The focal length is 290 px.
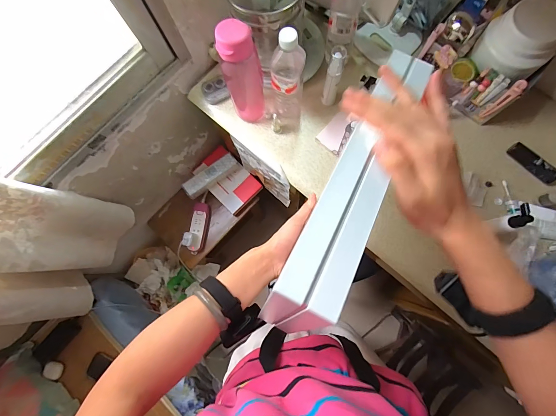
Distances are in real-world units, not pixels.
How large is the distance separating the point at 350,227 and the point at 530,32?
0.552m

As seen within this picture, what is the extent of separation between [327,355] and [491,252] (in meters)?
0.279

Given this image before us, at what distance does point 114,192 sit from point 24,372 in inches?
24.30

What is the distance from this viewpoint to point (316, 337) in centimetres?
49.4

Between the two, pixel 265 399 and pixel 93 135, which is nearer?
pixel 265 399

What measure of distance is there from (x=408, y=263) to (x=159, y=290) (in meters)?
0.916

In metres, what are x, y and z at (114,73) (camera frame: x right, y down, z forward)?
(-0.322, -0.264, 0.570)

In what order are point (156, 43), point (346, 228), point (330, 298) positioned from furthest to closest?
point (156, 43) > point (346, 228) > point (330, 298)

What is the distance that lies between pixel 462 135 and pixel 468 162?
64 mm

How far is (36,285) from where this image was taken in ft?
2.194

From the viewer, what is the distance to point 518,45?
508 millimetres

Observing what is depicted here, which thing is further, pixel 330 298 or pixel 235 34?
pixel 235 34

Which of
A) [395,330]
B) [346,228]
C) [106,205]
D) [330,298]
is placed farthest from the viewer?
[395,330]

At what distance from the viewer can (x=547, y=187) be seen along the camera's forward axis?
0.592 meters

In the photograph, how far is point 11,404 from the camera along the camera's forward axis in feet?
2.709

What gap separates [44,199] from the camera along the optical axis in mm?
552

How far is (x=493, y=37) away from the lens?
1.765 ft

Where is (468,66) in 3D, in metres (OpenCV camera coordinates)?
(0.366, -0.273, 0.557)

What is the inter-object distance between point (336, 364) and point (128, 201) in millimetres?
728

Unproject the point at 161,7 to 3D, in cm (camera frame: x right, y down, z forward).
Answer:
(-21.2, -36.5, 52.8)

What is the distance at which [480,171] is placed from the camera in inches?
24.53

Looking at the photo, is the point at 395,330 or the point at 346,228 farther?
the point at 395,330

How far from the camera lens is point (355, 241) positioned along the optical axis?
0.765ft
